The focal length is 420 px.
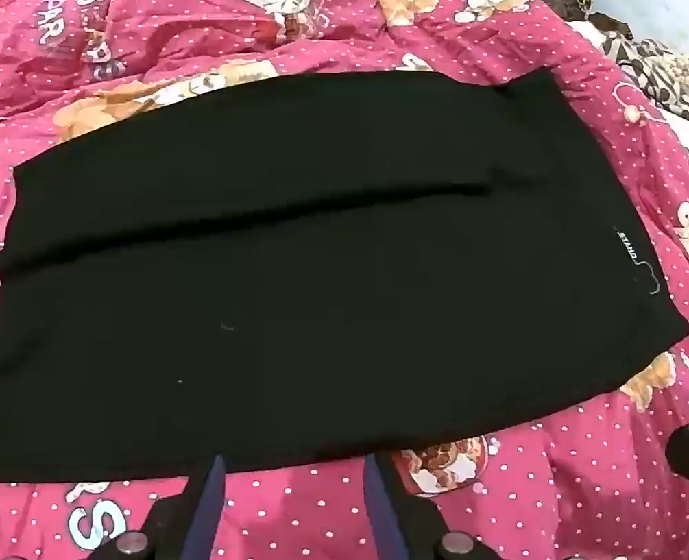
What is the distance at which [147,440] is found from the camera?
220mm

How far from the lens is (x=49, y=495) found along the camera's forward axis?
189 millimetres

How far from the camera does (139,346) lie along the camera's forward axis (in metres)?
0.250

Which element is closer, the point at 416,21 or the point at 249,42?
the point at 249,42

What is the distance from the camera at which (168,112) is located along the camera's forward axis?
1.145 feet

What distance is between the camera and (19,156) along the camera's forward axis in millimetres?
317

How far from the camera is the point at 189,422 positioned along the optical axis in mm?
230

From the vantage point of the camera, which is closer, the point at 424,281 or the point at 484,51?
the point at 424,281

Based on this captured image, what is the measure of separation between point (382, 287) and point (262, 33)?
13.08 inches

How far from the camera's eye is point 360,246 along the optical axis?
0.306 meters

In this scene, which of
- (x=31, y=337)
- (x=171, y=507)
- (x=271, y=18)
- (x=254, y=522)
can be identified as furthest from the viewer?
(x=271, y=18)

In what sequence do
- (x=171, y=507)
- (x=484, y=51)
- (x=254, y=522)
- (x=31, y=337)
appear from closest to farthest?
(x=171, y=507)
(x=254, y=522)
(x=31, y=337)
(x=484, y=51)

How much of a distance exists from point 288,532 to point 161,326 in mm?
155

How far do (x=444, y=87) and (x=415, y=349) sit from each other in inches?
12.05

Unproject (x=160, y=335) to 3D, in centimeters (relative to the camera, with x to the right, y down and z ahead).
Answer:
(-12.0, 3.4, 25.6)

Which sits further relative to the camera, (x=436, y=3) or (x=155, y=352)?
(x=436, y=3)

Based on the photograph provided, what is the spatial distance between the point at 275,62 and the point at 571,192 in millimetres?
326

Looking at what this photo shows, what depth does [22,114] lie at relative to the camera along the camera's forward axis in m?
0.366

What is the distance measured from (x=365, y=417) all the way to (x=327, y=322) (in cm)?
6.7

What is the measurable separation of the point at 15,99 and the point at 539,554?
67.6 cm

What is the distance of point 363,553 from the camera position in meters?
0.201

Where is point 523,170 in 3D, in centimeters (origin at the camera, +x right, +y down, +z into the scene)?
(17.5, -11.2, 37.9)

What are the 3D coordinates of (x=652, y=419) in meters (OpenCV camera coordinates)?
(0.270, 0.102, 0.278)
